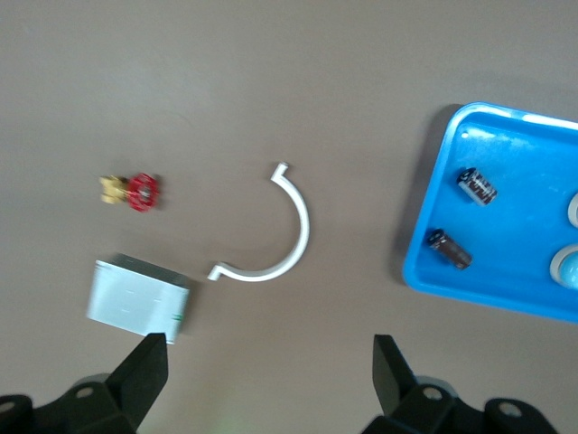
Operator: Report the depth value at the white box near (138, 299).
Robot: 50.6 cm
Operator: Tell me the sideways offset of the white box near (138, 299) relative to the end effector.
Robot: 21.3 cm to the left
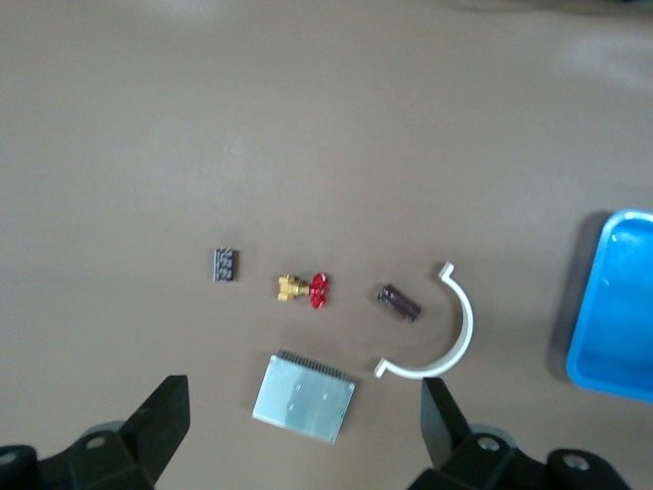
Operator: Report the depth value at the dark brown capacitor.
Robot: 57.5 cm
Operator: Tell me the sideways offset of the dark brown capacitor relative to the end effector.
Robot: 10.9 cm to the right
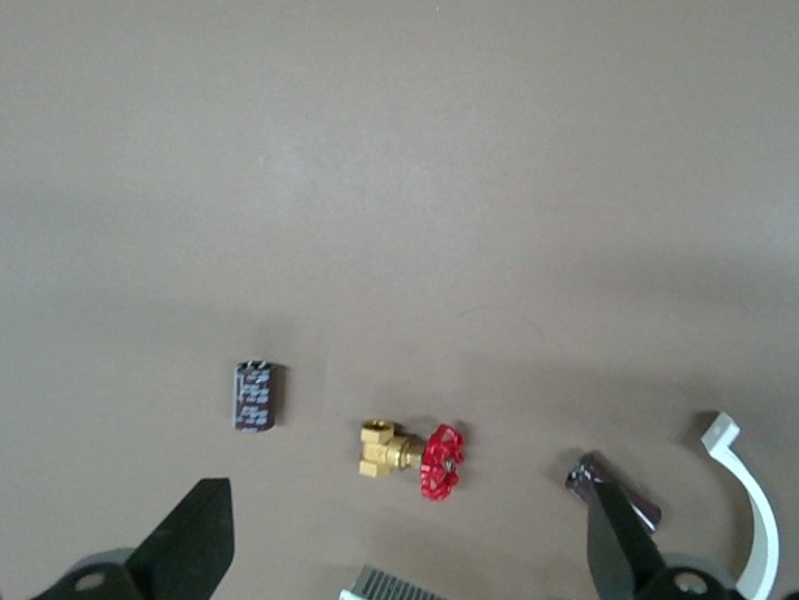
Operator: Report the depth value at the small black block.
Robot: 43.4 cm
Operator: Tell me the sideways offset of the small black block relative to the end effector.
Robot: 12.8 cm to the left
